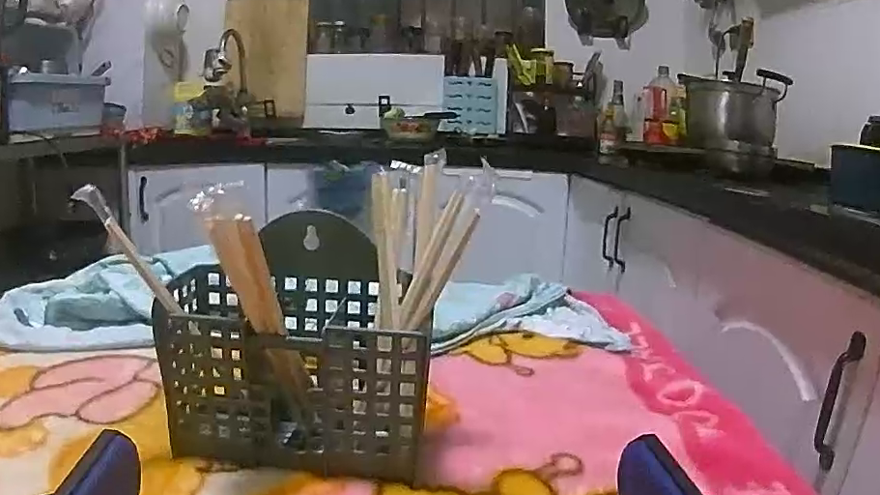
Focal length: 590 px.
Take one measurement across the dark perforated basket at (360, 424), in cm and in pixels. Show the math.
True size ≈ 17.2 cm
Edges: (281, 467), (301, 214)
Size in pixels = √((301 - 281)² + (467 - 214)²) = 254 px
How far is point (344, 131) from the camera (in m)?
2.004
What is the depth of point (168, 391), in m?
0.372
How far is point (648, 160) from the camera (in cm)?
109.7
